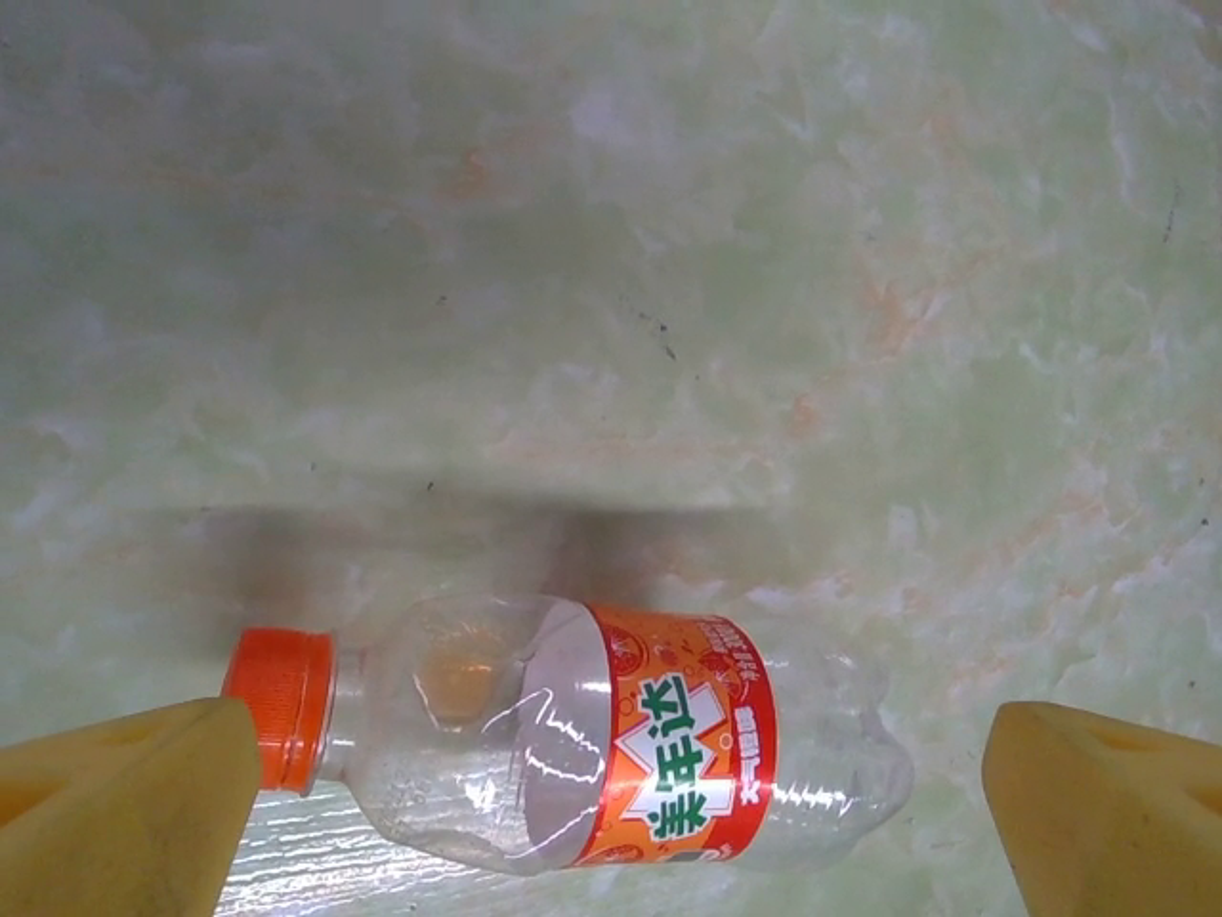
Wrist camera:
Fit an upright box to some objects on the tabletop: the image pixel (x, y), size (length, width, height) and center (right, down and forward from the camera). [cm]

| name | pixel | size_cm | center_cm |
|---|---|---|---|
| clear plastic bottle | [506, 734] | [16.0, 5.1, 5.9] | [-0.3, 6.0, 17.8] |

